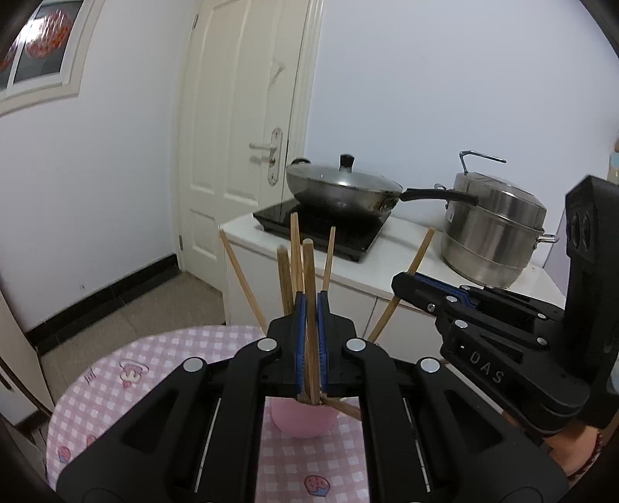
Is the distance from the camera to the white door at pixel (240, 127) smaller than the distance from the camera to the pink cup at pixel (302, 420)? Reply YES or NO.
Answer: NO
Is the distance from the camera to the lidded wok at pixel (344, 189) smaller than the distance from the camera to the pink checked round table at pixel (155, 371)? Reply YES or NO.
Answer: NO
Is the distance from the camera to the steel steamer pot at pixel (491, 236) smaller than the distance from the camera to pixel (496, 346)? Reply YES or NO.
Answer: NO
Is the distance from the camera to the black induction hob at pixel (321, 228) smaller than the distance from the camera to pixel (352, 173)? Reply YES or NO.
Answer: YES
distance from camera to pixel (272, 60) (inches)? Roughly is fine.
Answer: 32 inches
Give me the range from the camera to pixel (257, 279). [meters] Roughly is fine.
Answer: 0.54 meters
